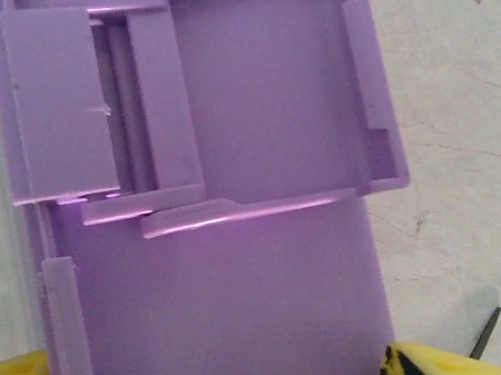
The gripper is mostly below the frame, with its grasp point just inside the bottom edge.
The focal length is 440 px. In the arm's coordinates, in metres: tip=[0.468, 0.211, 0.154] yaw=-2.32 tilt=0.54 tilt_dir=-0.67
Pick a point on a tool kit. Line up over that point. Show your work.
Tool kit: at (232, 267)
Going straight down, the gripper lands at: (232, 366)
Gap right in the picture: about 0.000 m
Gap up in the picture: about 0.022 m
Picture right, in the arm's axes = (cos(yaw), sin(yaw)) = (cos(-2.32), sin(-2.32)) = (-0.681, -0.732)
Picture up, in the arm's axes = (-sin(yaw), cos(yaw)) = (0.732, -0.681)
Move = gap right * picture right + gap up * picture up = 0.000 * (-0.681, -0.732) + 0.022 * (0.732, -0.681) = (0.016, -0.015) m
New position = tip + move = (0.468, 0.211) + (0.016, -0.015) = (0.484, 0.196) m
Length of the move = sqrt(0.016^2 + (-0.015)^2) = 0.022 m
Lined up before the move (within 0.02 m)? 0.022 >= 0.02, so no
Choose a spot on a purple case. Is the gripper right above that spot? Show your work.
Purple case: at (243, 322)
Going straight down, the gripper lands at: (232, 366)
Gap right in the picture: about 0.003 m
Gap up in the picture: about 0.011 m
Picture right, in the arm's axes = (cos(yaw), sin(yaw)) = (cos(-2.32), sin(-2.32)) = (-0.681, -0.732)
Picture up, in the arm's axes = (-sin(yaw), cos(yaw)) = (0.732, -0.681)
Move = gap right * picture right + gap up * picture up = 0.003 * (-0.681, -0.732) + 0.011 * (0.732, -0.681) = (0.006, -0.010) m
New position = tip + move = (0.468, 0.211) + (0.006, -0.010) = (0.474, 0.201) m
Length of the move = sqrt(0.006^2 + (-0.010)^2) = 0.012 m
Lined up (within 0.02 m)? 0.012 < 0.02, so yes
